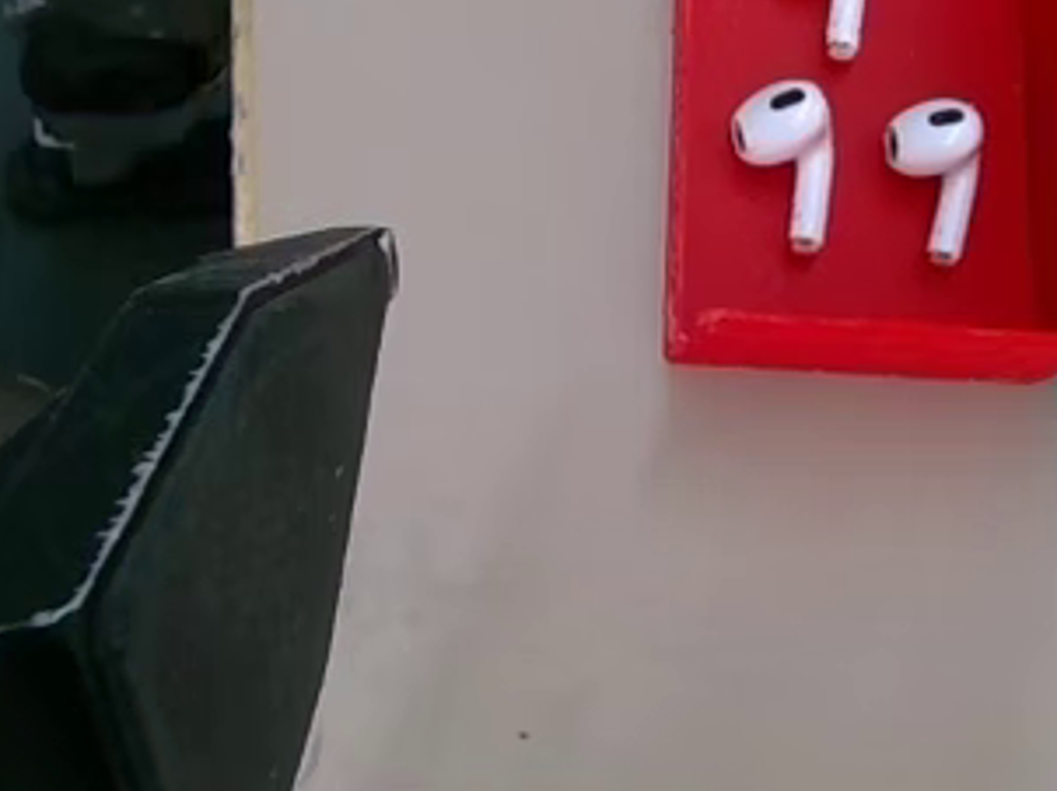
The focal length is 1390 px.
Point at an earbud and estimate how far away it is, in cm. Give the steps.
Location: (936, 134)
Edges: (934, 99), (934, 264)
Size in the image = 264 - 99 = 165 px
Physical size ≈ 3.1 cm
Distance from the camera = focal length * physical size / size in the image = 1390 * 3.1 / 165 = 26.1 cm
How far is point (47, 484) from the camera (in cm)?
6.2
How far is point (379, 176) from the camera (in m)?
0.243
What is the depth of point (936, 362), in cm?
24.2
